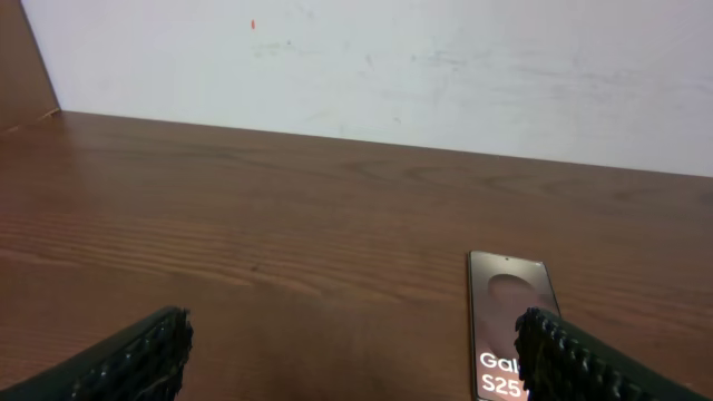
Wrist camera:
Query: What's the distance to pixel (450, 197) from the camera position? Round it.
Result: 0.48 m.
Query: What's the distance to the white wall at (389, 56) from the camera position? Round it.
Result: 0.55 m.
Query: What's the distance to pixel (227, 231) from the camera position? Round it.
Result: 0.39 m.
